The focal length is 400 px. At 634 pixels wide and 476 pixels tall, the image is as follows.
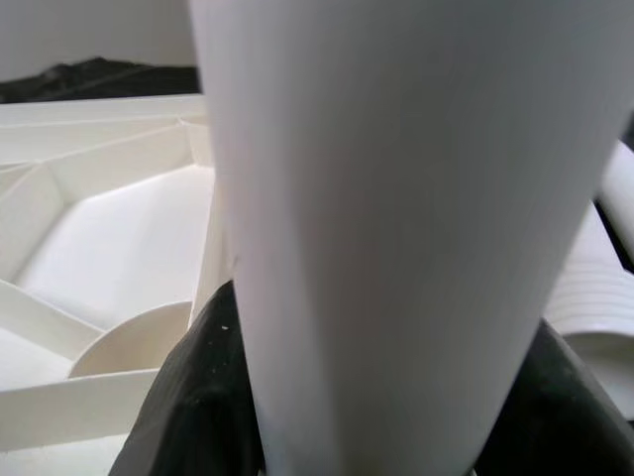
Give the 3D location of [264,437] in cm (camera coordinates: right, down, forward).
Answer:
(-0.8, 3.1, 6.2)

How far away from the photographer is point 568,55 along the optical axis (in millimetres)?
42

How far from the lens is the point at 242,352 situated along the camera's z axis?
0.06 meters

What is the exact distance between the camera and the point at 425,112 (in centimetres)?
4.5

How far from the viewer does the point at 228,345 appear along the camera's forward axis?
6.3 cm

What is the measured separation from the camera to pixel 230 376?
59 mm

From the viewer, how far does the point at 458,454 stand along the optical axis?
60 millimetres

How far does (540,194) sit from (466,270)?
0.01 m

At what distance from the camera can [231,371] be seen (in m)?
0.06

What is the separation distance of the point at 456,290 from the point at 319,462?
1.28 inches

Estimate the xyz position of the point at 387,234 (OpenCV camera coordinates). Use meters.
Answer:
(0.009, 0.000, 0.052)

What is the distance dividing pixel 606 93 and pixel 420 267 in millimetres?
30

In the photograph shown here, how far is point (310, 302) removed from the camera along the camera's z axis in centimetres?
5.7

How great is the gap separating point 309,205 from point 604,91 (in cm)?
3.7

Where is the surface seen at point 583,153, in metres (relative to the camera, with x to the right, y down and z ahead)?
(0.034, -0.010, 0.050)

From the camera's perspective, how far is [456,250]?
0.05 m

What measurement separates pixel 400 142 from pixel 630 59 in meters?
0.03
